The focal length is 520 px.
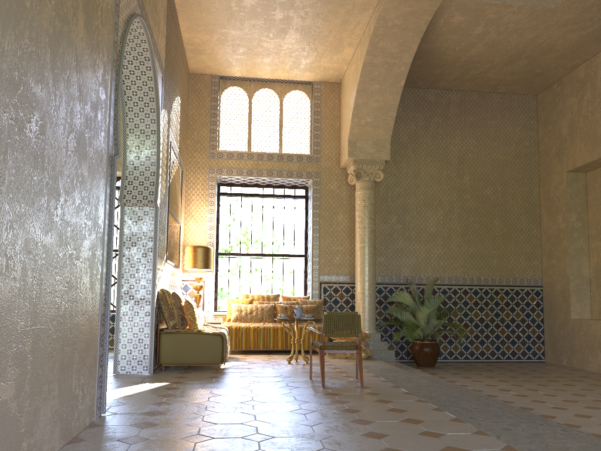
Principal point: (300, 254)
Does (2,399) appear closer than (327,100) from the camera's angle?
Yes

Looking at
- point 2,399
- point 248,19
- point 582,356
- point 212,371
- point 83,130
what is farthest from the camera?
point 582,356

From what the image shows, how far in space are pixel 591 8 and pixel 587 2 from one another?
335mm

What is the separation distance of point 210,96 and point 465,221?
8.49m

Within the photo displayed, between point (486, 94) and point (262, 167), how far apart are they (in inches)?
293

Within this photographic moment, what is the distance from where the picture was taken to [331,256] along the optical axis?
49.9 ft

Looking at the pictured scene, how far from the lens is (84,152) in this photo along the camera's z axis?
5.22m

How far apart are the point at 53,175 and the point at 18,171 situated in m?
0.69

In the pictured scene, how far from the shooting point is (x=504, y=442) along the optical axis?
16.8 feet

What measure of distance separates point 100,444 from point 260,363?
673 cm

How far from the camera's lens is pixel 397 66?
1297 cm

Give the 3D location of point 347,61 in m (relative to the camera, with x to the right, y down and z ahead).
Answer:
(1.30, -5.32, 14.32)

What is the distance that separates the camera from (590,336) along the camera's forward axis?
45.0 feet

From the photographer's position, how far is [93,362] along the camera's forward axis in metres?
5.72

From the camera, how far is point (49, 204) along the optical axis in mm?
4286

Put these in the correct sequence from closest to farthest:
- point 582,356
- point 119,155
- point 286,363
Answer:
point 119,155
point 286,363
point 582,356

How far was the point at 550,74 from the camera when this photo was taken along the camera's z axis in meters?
15.0

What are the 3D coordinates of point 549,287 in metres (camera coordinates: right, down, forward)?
(7.47, 0.99, 15.57)

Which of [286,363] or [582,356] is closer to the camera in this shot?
[286,363]

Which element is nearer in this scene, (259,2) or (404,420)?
(404,420)

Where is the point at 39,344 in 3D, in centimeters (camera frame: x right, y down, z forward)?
(-208, 72, 414)

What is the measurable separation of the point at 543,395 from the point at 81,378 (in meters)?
8.46

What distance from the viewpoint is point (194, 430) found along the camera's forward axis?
5.45 m
